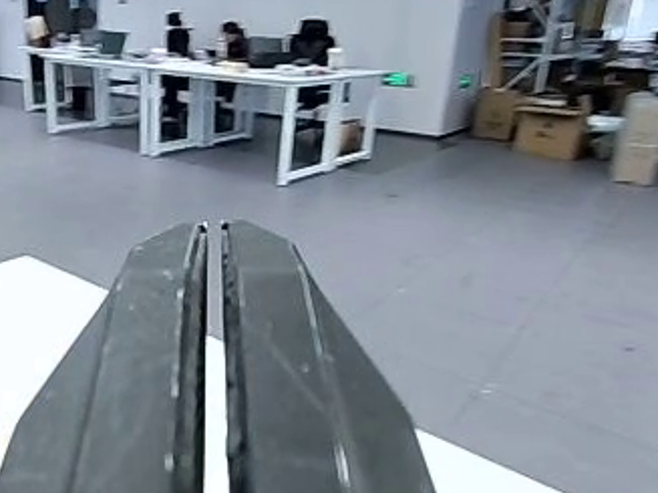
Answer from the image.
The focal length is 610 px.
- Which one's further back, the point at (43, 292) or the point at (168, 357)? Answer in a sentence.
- Seen from the camera, of the point at (43, 292) and the point at (168, 357) the further one is the point at (43, 292).
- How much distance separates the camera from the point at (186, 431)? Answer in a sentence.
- Relative to the camera, the point at (186, 431) sits at a depth of 60 mm.
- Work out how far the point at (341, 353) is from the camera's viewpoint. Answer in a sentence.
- From the viewpoint of this photo, the point at (341, 353) is 69 mm away.
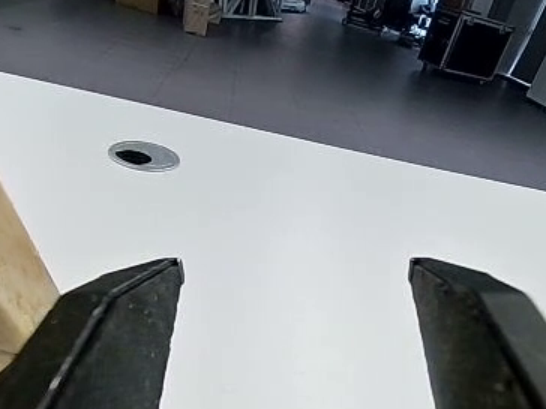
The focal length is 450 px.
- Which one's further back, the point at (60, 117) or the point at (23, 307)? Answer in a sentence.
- Seen from the camera, of the point at (60, 117) and the point at (23, 307) the further one is the point at (60, 117).
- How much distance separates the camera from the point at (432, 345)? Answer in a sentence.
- Relative to the camera, the point at (432, 345) sits at a depth of 84 mm.
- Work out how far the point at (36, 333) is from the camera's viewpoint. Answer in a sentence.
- From the viewpoint of this photo, the point at (36, 333) is 67 mm away.
